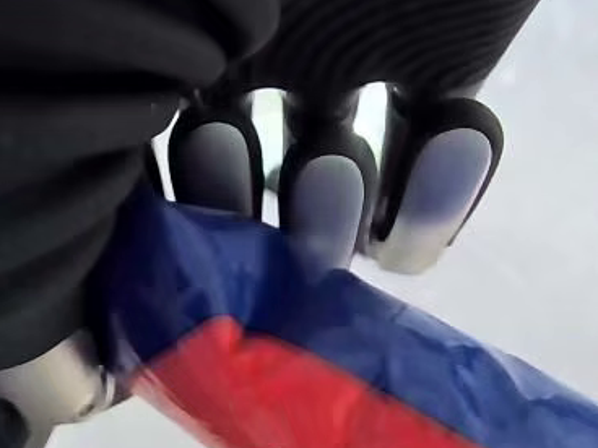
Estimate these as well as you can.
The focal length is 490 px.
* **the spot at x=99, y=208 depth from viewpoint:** 2.4in.
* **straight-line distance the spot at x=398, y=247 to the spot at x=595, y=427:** 1.9in.
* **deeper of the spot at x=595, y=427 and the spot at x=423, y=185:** The spot at x=423, y=185.
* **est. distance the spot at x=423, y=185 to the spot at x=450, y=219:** 0.5in.
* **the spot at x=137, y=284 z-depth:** 2.9in.
